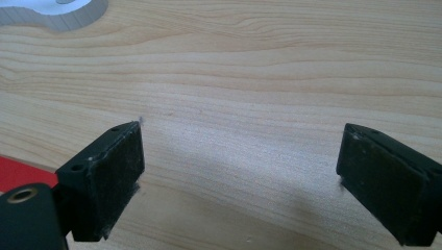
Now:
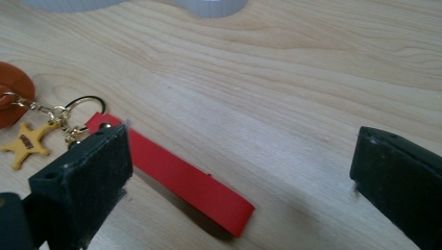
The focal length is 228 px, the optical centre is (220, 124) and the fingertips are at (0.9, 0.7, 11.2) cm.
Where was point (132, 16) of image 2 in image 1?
out of view
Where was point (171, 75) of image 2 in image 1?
[27, 91]
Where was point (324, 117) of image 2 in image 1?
[171, 94]
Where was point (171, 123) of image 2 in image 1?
[25, 134]
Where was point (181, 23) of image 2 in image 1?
[41, 41]
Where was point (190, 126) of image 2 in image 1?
[44, 133]
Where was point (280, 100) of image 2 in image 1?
[132, 89]
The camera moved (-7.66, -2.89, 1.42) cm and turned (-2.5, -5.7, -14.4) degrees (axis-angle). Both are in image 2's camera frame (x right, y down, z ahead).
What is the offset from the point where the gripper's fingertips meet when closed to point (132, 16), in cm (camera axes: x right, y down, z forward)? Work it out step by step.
Match in image 1: out of view, so can't triangulate
Depth by eye ≈ 18.9 cm
Right of the camera ≈ -7.4 cm
Down from the camera ≈ -9.1 cm
Offset = (right, down, depth) - fingertips = (-7.4, -9.1, 18.9) - (0.9, 0.7, 11.2) = (-8.3, -9.8, 7.7) cm
Between the fingers? no
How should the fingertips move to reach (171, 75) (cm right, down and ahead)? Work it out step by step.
Match in image 1: (27, 91)
Lens distortion: small
With the camera's turn undone = (27, 91) rotated by (2.5, 5.7, 14.4) degrees = (75, 42)
Disparity in x = 75 - 171 = -96 px
Pixels from centre = 75 - 220 = -145 px
Depth = (focal length · move right - pixels from centre · move ahead) / disparity = (228 · (-7.66) - (-145) · 1.42) / (-96) = (-1746.48 - (-205.9)) / (-96) = -1540.58 / (-96) = 16.0 cm
Right of the camera = (x - centre x) · depth / focal length = (171 - 220) · 16.0 / 228 = -3.4 cm
Down from the camera = (y - centre y) · depth / focal length = (75 - 124) · 16.0 / 228 = -3.4 cm
Offset = (right, down, depth) - fingertips = (-3.4, -3.4, 16.0) - (0.9, 0.7, 11.2) = (-4.3, -4.1, 4.8) cm
Between the fingers? no
